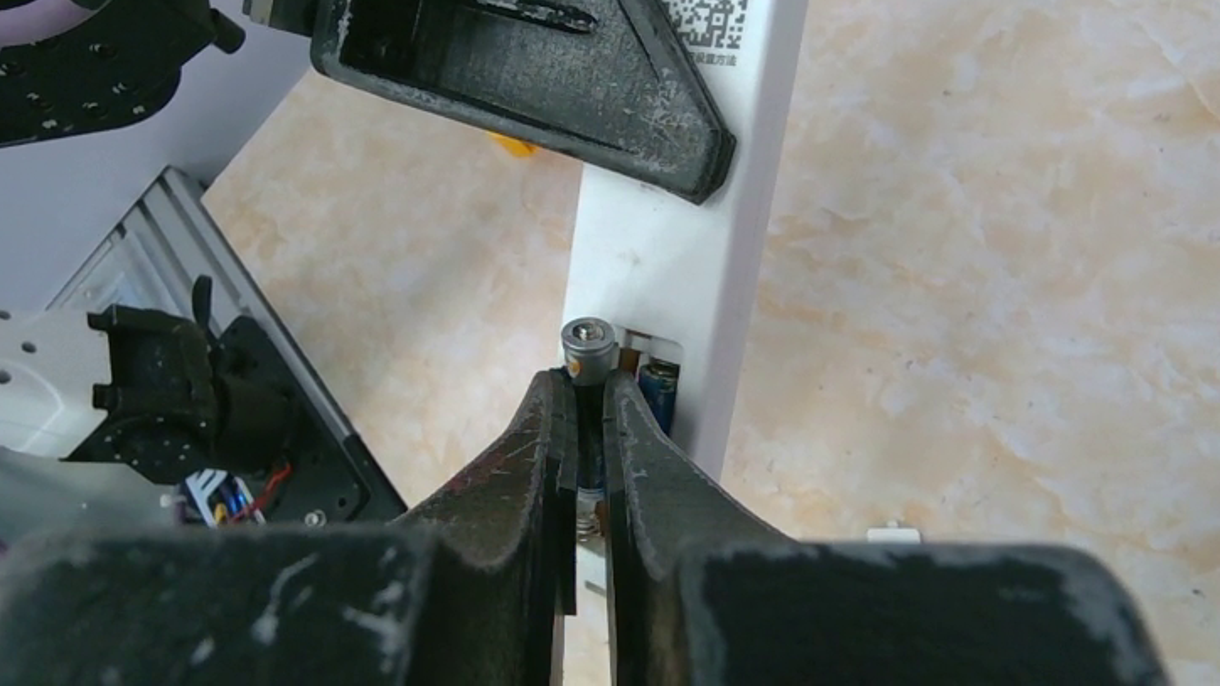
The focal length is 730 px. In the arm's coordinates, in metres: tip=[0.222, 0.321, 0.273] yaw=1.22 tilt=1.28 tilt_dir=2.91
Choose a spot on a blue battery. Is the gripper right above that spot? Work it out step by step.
Blue battery: at (661, 373)
Spot straight below the gripper: (591, 386)
Error right in the picture ≈ 0.015 m
Error up in the picture ≈ 0.001 m
Picture right, in the arm's axes = (cos(yaw), sin(yaw)) = (cos(1.22), sin(1.22)) = (0.344, 0.939)
Picture up, in the arm's axes = (-sin(yaw), cos(yaw)) = (-0.939, 0.344)
Move = error right × picture right + error up × picture up = 0.015 × (0.344, 0.939) + 0.001 × (-0.939, 0.344) = (0.004, 0.014) m
Target = tip + move = (0.222, 0.321) + (0.004, 0.014) = (0.226, 0.335) m
Distance to move = √(0.004² + 0.014²) = 0.015 m
Lined up (within 0.02 m)? 0.015 < 0.02, so yes
